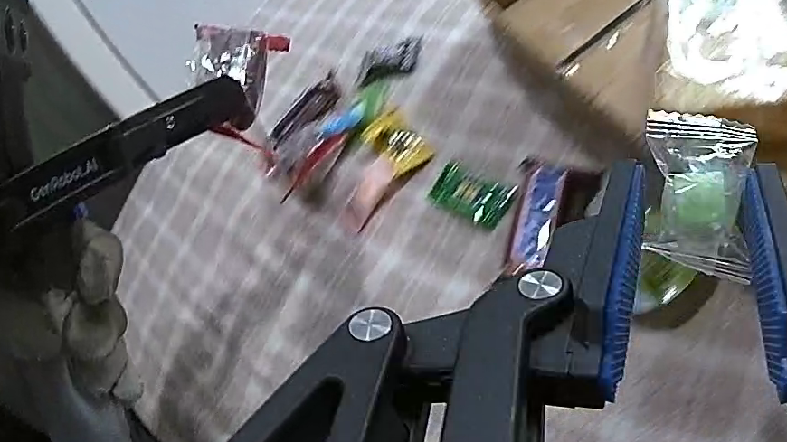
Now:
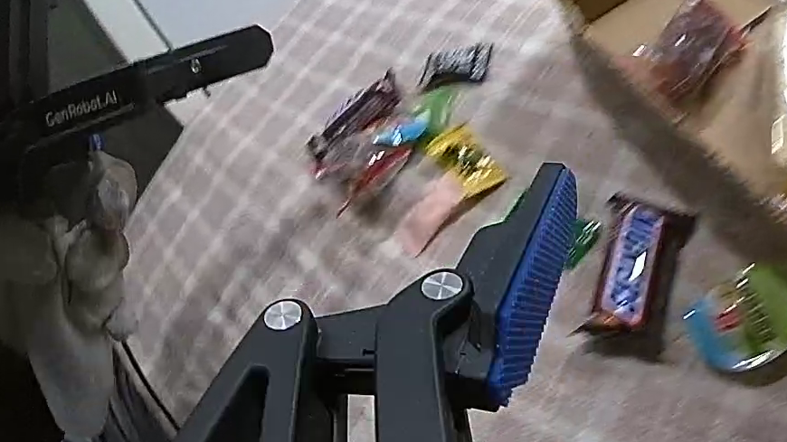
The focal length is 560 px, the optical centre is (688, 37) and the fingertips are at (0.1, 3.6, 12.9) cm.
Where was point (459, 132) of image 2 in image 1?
[390, 117]
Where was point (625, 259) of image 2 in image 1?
[532, 214]
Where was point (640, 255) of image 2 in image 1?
[545, 209]
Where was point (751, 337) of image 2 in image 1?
[649, 280]
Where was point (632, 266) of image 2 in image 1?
[539, 220]
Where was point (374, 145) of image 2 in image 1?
[314, 136]
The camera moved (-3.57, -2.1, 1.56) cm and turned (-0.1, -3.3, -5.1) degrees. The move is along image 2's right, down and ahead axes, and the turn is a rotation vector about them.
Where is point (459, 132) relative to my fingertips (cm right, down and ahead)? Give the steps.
Same point in image 1: (390, 117)
Lens distortion: large, but it mostly cancels out here
Corrected for the turn = (390, 117) rotated by (0.1, 3.3, 5.1) degrees = (425, 89)
Parallax in y = 89 - 132 = -43 px
Pixels from centre = 89 - 37 = 52 px
Depth = (focal length × move down - pixels from centre × move ahead) / parallax = (560 × (-2.1) - 52 × 1.56) / (-43) = (-1176 - 81.12) / (-43) = -1257.12 / (-43) = 29.2 cm
Right of the camera ≈ -12.9 cm
Down from the camera ≈ 5.4 cm
From the fingertips = (right, down, depth) - fingertips = (-12.9, 5.4, 29.2) - (0.1, 3.6, 12.9) = (-13.0, 1.8, 16.3) cm
Between the fingers? no
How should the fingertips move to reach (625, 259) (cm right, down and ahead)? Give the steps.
Same point in image 1: (532, 214)
Lens distortion: too large to triangulate
Depth by eye ≈ 21.7 cm
Right of the camera ≈ -2.6 cm
Down from the camera ≈ 9.2 cm
From the fingertips = (right, down, depth) - fingertips = (-2.6, 9.2, 21.7) - (0.1, 3.6, 12.9) = (-2.7, 5.6, 8.8) cm
Between the fingers? no
